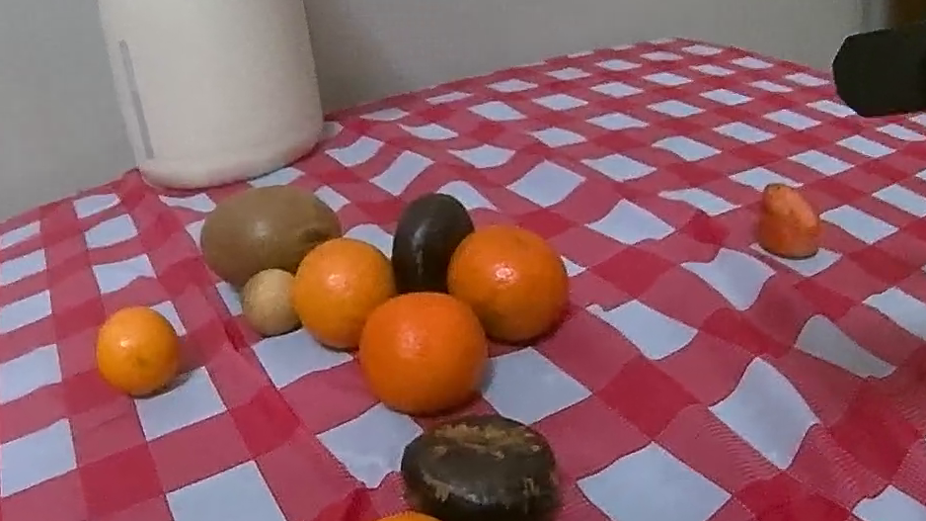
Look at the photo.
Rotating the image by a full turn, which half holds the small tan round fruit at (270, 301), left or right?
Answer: left
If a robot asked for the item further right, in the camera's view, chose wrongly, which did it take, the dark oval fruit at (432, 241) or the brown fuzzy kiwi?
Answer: the brown fuzzy kiwi
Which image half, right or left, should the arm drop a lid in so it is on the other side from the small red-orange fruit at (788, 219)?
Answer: left
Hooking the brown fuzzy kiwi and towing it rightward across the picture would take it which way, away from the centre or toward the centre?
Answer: toward the centre
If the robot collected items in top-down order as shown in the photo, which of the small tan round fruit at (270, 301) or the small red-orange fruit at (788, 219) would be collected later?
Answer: the small tan round fruit
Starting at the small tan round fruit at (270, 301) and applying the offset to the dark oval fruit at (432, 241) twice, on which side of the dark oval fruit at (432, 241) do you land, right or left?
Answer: right
